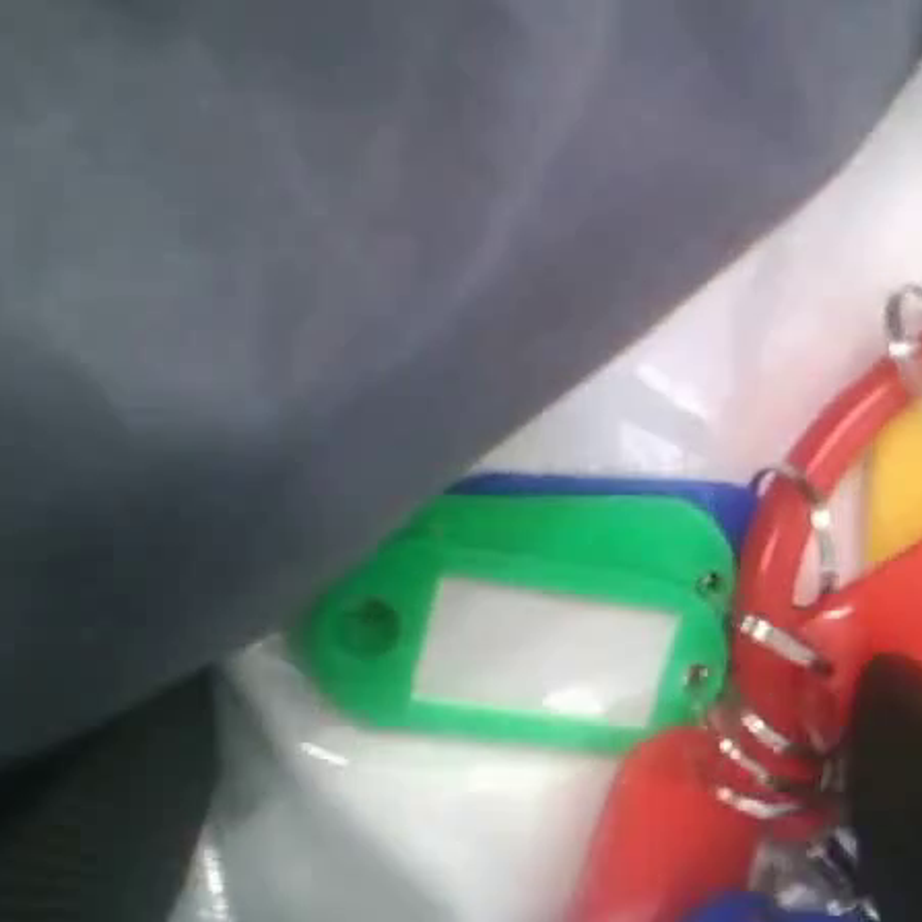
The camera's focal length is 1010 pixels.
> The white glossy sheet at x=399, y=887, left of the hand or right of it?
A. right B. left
B
